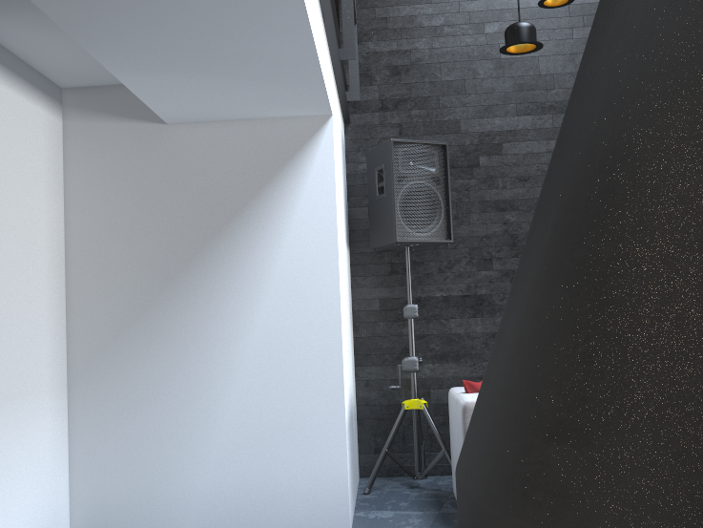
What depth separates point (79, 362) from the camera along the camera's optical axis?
180 inches

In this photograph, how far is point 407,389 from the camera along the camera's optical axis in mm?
6094

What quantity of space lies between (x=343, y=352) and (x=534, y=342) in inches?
149

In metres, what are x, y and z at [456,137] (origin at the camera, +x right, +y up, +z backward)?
(0.76, 0.92, -6.20)

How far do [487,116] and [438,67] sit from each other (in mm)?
511

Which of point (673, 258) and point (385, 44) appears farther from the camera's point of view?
point (385, 44)

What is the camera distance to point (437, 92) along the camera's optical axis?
6.22 meters

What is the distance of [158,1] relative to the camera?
2873 millimetres

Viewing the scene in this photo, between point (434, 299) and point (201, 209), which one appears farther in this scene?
point (434, 299)

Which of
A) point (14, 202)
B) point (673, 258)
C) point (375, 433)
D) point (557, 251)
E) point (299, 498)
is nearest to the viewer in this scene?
point (673, 258)

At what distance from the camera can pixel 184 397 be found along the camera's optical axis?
454 centimetres

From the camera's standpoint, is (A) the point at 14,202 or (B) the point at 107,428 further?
(B) the point at 107,428

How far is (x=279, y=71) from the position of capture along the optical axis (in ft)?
12.3

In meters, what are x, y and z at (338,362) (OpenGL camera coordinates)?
(-0.07, -0.52, -4.52)

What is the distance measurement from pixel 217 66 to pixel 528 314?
2.98 meters

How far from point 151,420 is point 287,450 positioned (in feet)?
2.48

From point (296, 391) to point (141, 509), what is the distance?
1046 mm

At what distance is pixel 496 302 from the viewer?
6110 mm

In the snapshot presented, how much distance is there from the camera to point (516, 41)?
13.6ft

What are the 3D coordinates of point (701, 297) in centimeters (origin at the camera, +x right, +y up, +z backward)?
(28, -3, -69)

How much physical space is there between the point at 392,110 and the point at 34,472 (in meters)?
3.56

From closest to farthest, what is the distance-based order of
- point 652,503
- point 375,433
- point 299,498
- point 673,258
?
point 652,503
point 673,258
point 299,498
point 375,433

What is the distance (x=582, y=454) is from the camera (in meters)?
0.73
